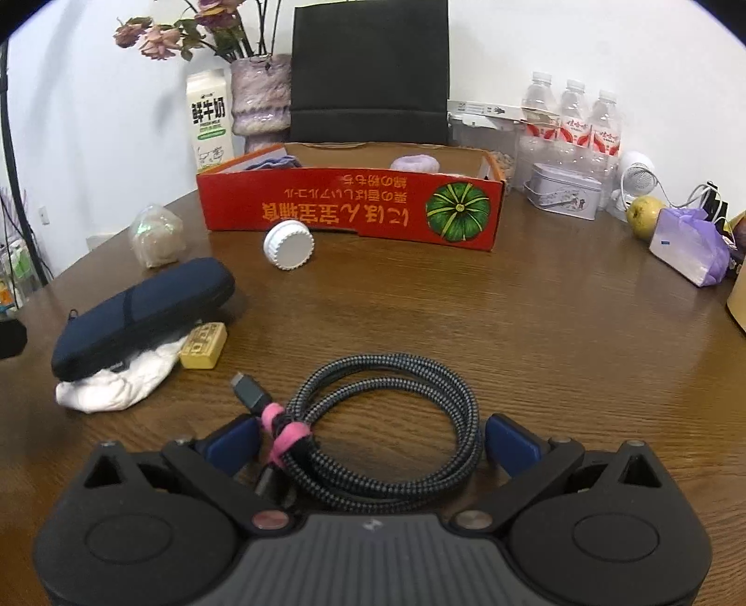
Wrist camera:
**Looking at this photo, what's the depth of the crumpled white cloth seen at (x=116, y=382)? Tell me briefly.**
I'd estimate 15.8 cm.

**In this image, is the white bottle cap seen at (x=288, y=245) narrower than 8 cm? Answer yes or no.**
yes

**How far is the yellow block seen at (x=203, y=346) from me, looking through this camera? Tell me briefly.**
Its depth is about 18.6 cm.

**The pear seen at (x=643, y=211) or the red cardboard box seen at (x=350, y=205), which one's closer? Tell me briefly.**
It's the red cardboard box.

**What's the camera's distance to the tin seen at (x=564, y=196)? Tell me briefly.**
Somewhere near 42.2 cm.

